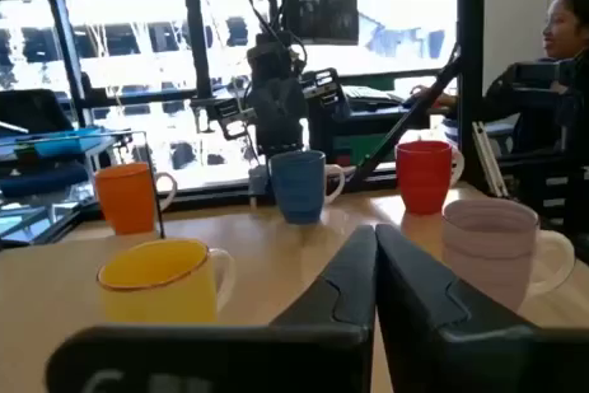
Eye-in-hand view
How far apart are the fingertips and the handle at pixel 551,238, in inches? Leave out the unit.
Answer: 12.5
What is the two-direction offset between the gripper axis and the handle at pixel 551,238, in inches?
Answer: right 7.2; down 5.0
